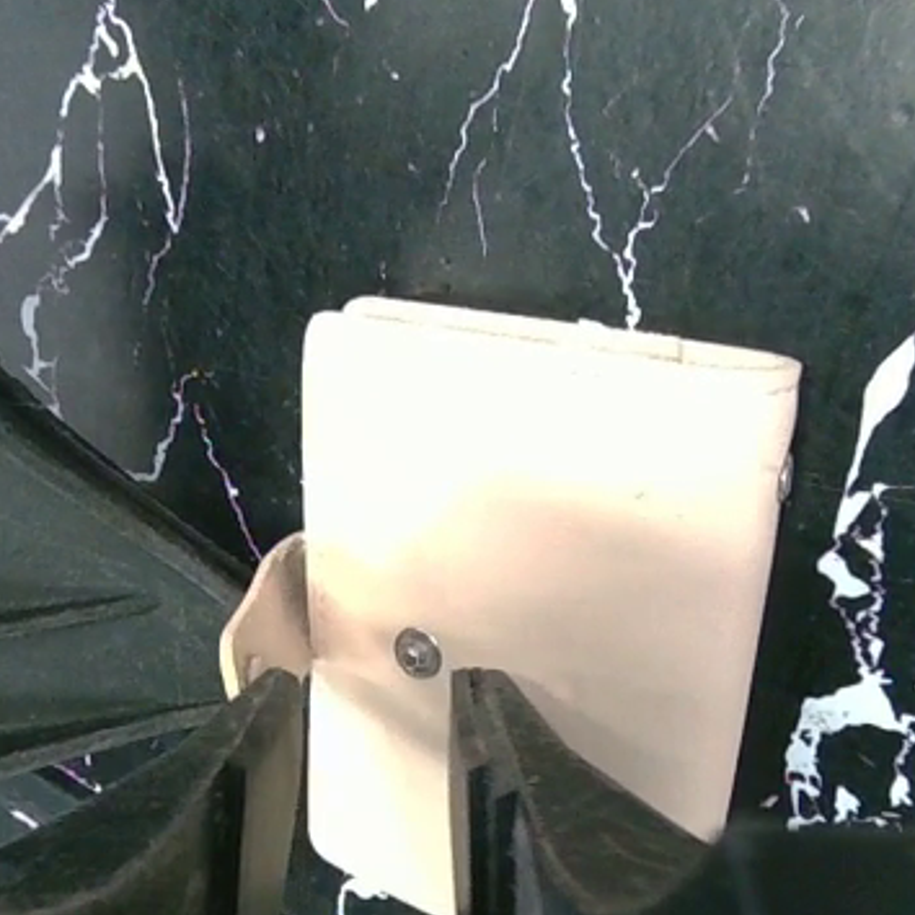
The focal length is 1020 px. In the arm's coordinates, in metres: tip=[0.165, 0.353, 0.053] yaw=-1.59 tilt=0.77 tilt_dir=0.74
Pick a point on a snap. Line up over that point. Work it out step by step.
Snap: at (417, 650)
Going straight down, the gripper lands at: (435, 647)
Gap right in the image ~ -0.003 m
Gap up in the image ~ -0.002 m
Image right, in the arm's axes = (cos(yaw), sin(yaw)) = (cos(-1.59), sin(-1.59)) = (-0.019, -1.000)
Image up, in the arm's axes = (-sin(yaw), cos(yaw)) = (1.000, -0.019)
Move = gap right * image right + gap up * image up = -0.003 * (-0.019, -1.000) + (-0.002) * (1.000, -0.019) = (-0.002, 0.003) m
New position = tip + move = (0.165, 0.353) + (-0.002, 0.003) = (0.163, 0.356) m
Distance to move = sqrt((-0.002)**2 + 0.003**2) = 0.004 m
Lined up before moving (within 0.02 m)? 0.004 < 0.02, so yes
